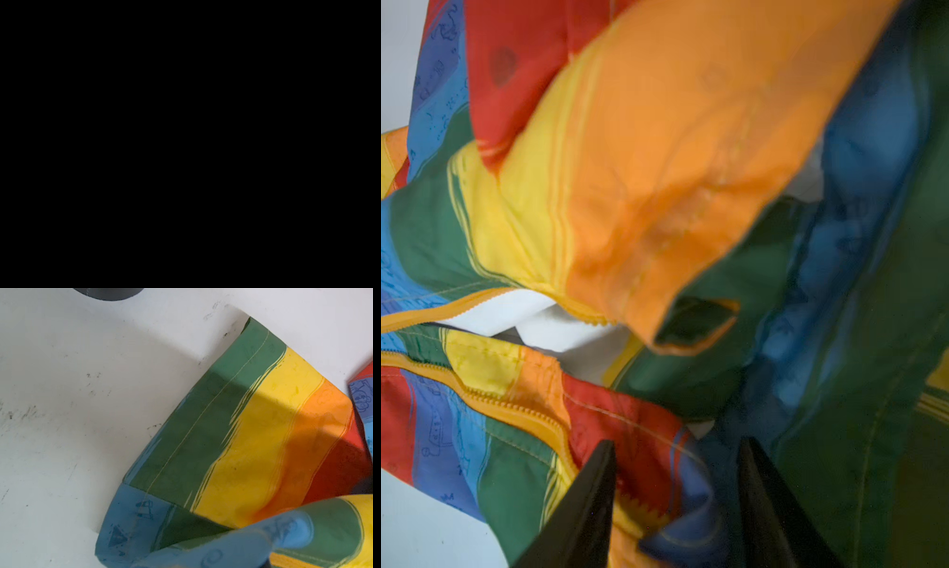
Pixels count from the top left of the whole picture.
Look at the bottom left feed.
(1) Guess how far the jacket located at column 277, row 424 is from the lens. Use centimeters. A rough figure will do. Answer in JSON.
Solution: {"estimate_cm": 26}
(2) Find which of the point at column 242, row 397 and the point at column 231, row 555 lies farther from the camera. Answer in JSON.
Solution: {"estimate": "point at column 242, row 397"}
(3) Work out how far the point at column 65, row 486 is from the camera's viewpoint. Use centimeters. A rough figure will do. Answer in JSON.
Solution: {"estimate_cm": 21}
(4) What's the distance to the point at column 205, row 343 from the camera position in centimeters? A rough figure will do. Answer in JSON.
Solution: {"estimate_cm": 26}
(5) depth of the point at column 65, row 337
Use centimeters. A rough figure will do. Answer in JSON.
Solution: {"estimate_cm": 23}
